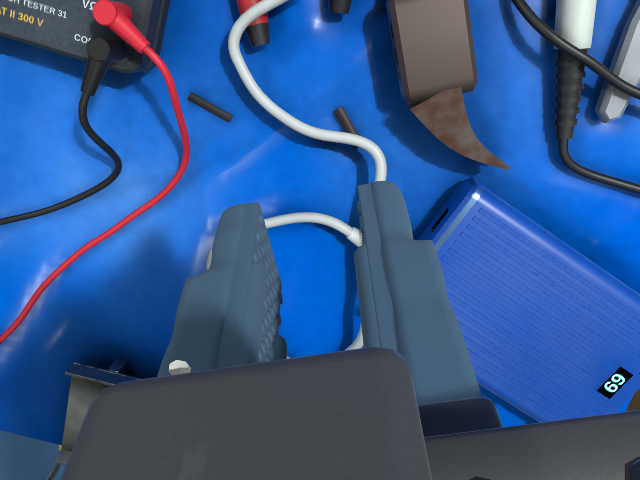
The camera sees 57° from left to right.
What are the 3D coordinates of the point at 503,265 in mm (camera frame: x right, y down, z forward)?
(82, 11, 262)

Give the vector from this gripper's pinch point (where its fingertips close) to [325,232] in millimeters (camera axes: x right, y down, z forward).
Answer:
(3, -3, 126)

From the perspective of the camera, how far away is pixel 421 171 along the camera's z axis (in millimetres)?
273

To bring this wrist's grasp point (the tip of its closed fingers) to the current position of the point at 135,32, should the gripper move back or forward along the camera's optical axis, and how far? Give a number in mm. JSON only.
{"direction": "forward", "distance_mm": 63}

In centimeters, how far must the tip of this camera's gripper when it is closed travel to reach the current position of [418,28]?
11.7

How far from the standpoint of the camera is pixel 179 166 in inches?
11.00

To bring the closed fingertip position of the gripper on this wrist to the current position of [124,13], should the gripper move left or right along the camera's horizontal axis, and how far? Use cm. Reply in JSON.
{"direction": "left", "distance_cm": 7.4}

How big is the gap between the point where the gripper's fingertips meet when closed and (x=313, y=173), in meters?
0.122

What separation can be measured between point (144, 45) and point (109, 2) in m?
0.019

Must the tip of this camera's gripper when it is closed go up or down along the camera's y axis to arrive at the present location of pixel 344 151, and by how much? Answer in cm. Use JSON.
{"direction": "up", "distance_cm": 4.0}

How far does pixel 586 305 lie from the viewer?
0.266 meters

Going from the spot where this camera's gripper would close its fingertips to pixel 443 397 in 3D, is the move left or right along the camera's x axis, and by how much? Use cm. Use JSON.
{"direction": "right", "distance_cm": 1.9}

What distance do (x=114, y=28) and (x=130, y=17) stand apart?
0.048 feet

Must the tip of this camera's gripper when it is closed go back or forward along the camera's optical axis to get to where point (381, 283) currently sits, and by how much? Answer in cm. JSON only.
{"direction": "back", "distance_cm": 4.4}

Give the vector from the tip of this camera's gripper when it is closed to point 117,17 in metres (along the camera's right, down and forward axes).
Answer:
(-0.075, -0.082, 0.061)

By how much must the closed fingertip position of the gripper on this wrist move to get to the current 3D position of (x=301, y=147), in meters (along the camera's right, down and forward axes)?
(-0.008, -0.042, 0.114)

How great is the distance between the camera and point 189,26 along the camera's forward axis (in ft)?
0.849

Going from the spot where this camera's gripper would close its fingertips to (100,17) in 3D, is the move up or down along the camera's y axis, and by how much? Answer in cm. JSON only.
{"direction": "up", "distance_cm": 8.2}

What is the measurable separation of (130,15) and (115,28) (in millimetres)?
15

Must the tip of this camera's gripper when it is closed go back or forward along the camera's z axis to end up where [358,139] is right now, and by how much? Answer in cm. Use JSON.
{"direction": "forward", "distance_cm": 9.5}
